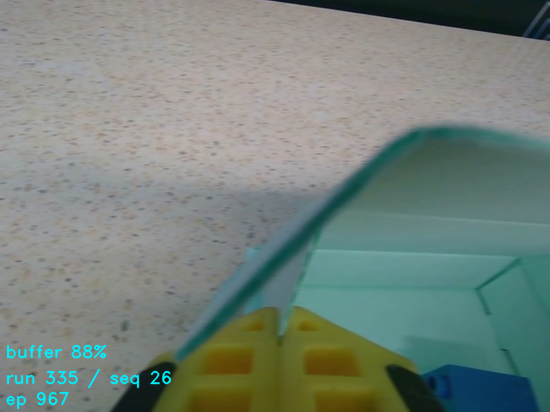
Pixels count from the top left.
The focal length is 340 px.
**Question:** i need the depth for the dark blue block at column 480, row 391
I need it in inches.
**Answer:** around 5.8 in

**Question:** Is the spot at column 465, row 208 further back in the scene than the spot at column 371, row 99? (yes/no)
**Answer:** no

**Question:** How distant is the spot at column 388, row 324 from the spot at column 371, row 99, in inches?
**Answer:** around 8.6 in

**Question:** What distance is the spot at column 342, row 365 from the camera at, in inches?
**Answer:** around 2.8 in

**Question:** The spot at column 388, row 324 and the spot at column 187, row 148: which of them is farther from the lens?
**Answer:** the spot at column 187, row 148

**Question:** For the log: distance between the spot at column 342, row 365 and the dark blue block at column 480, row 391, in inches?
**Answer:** around 4.7 in

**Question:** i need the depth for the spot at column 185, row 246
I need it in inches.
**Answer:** around 7.8 in

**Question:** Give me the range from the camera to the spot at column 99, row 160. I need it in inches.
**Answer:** around 9.0 in

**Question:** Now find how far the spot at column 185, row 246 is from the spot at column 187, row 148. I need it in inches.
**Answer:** around 3.2 in

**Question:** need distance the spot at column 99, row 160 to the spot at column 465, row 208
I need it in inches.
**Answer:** around 8.7 in

